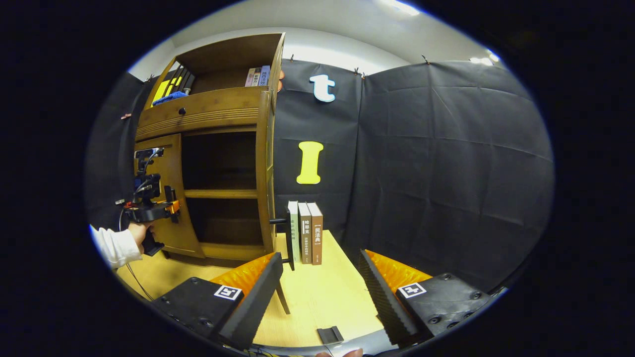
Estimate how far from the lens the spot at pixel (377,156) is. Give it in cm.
97.9
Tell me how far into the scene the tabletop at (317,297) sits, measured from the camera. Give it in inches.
16.0
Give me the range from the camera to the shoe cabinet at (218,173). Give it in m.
0.726
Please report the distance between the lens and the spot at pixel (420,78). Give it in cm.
61.4
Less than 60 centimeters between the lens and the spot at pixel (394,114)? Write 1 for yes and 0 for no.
0
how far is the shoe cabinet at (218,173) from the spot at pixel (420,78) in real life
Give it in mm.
1341
